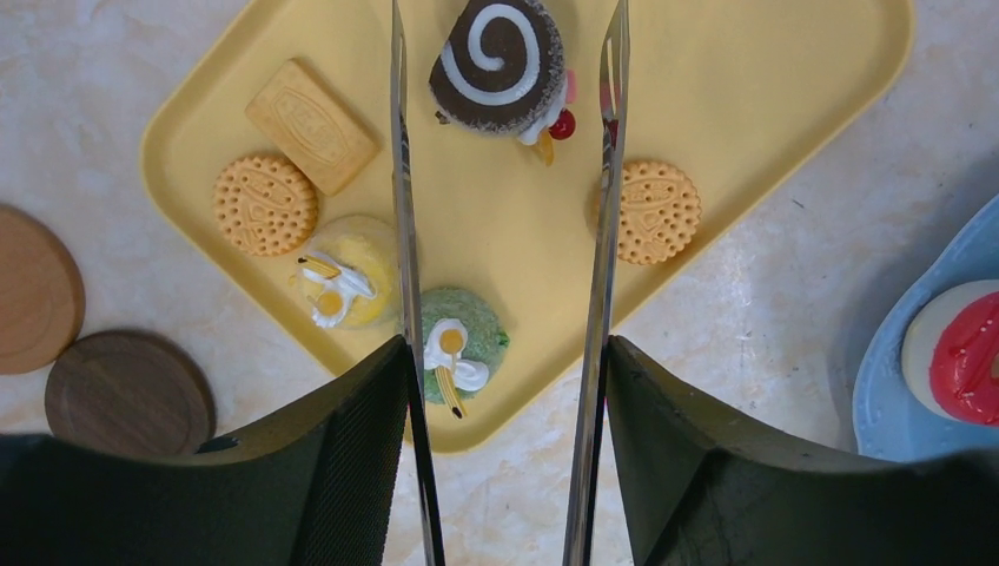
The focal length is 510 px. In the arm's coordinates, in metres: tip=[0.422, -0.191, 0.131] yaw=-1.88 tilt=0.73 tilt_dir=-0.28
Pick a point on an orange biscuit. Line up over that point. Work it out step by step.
Orange biscuit: pixel (265, 205)
Spot straight below the gripper: (513, 292)
Offset right in the image ≈ -0.116 m
Offset up in the image ≈ 0.042 m
Image right, in the arm's axes = (cos(yaw), sin(yaw)) = (cos(-1.88), sin(-1.88)) = (-0.304, -0.953)
Image up, in the arm's axes = (-sin(yaw), cos(yaw)) = (0.953, -0.304)
Move = offset right * image right + offset up * image up = -0.116 * (-0.304, -0.953) + 0.042 * (0.953, -0.304) = (0.075, 0.098) m
Goal = tip + move = (0.422, -0.191) + (0.075, 0.098) = (0.497, -0.093) m
Distance to move = sqrt(0.075^2 + 0.098^2) = 0.123 m
Already lined up (within 0.02 m)? 0.123 >= 0.02, so no
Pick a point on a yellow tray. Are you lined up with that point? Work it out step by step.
Yellow tray: pixel (758, 71)
Spot straight below the gripper: (513, 292)
Offset right in the image ≈ 0.111 m
Offset up in the image ≈ 0.104 m
Image right, in the arm's axes = (cos(yaw), sin(yaw)) = (cos(-1.88), sin(-1.88)) = (-0.304, -0.953)
Image up, in the arm's axes = (-sin(yaw), cos(yaw)) = (0.953, -0.304)
Move = offset right * image right + offset up * image up = 0.111 * (-0.304, -0.953) + 0.104 * (0.953, -0.304) = (0.065, -0.137) m
Goal = tip + move = (0.422, -0.191) + (0.065, -0.137) = (0.487, -0.328) m
Distance to move = sqrt(0.065^2 + (-0.137)^2) = 0.152 m
Lined up (within 0.02 m)? 0.152 >= 0.02, so no
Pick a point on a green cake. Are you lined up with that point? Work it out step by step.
Green cake: pixel (449, 301)
Spot straight below the gripper: (513, 292)
Offset right in the image ≈ -0.031 m
Offset up in the image ≈ -0.002 m
Image right, in the arm's axes = (cos(yaw), sin(yaw)) = (cos(-1.88), sin(-1.88)) = (-0.304, -0.953)
Image up, in the arm's axes = (-sin(yaw), cos(yaw)) = (0.953, -0.304)
Move = offset right * image right + offset up * image up = -0.031 * (-0.304, -0.953) + (-0.002) * (0.953, -0.304) = (0.008, 0.030) m
Goal = tip + move = (0.422, -0.191) + (0.008, 0.030) = (0.430, -0.161) m
Distance to move = sqrt(0.008^2 + 0.030^2) = 0.031 m
Lined up (within 0.02 m)? 0.031 >= 0.02, so no
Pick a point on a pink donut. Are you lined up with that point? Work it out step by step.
Pink donut: pixel (952, 336)
Spot straight below the gripper: (513, 292)
Offset right in the image ≈ 0.196 m
Offset up in the image ≈ -0.014 m
Image right, in the arm's axes = (cos(yaw), sin(yaw)) = (cos(-1.88), sin(-1.88)) = (-0.304, -0.953)
Image up, in the arm's axes = (-sin(yaw), cos(yaw)) = (0.953, -0.304)
Move = offset right * image right + offset up * image up = 0.196 * (-0.304, -0.953) + (-0.014) * (0.953, -0.304) = (-0.073, -0.183) m
Goal = tip + move = (0.422, -0.191) + (-0.073, -0.183) = (0.349, -0.374) m
Distance to move = sqrt((-0.073)^2 + (-0.183)^2) = 0.197 m
Lined up (within 0.02 m)? 0.197 >= 0.02, so no
